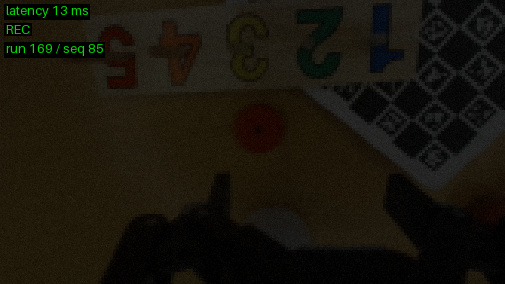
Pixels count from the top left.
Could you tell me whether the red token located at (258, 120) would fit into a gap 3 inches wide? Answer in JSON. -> {"estimate": true}
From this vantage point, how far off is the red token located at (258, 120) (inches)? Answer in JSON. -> {"estimate_in": 8.3}
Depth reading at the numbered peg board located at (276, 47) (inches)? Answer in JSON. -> {"estimate_in": 7.2}
